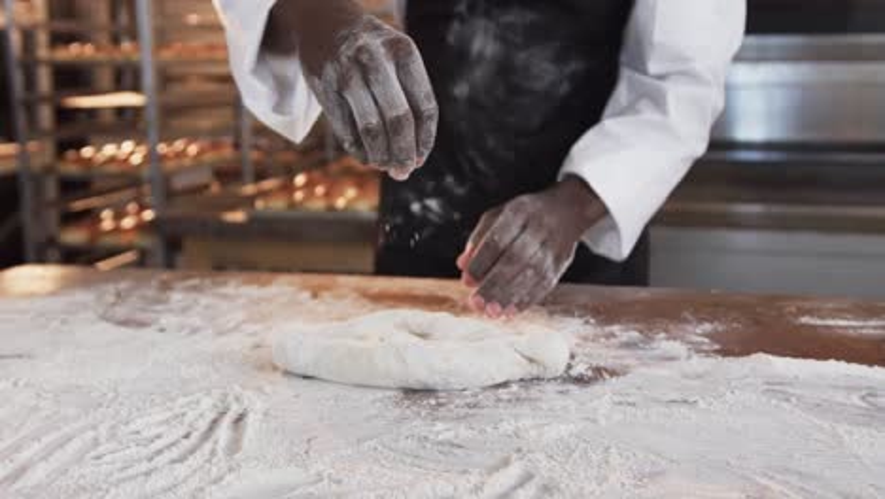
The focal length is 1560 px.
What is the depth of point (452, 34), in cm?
187.4
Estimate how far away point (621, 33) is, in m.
1.844
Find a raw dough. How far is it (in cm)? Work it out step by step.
Position in the image: (422, 352)
Edges: (275, 348), (566, 352)
Apparent size = sqrt((566 - 275)**2 + (352 - 348)**2) = 291 px
Physical size ~ 26.0 cm
Distance = focal length * physical size / apparent size = 1560 * 26.0 / 291 = 139.4 cm
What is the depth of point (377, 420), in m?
1.299
